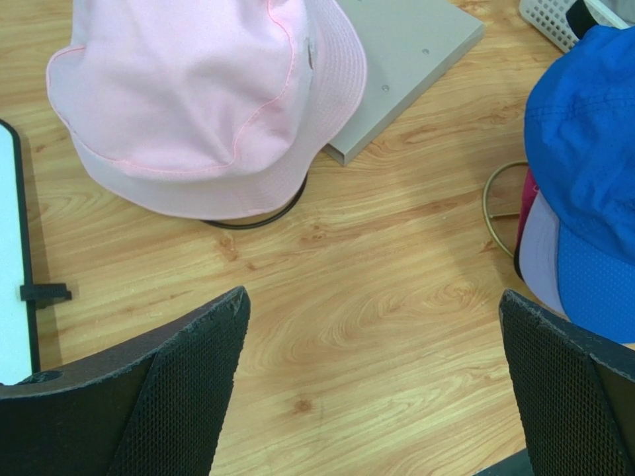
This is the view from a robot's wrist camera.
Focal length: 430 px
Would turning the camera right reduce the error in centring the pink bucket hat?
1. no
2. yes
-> 1
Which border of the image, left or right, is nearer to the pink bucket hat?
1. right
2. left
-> 2
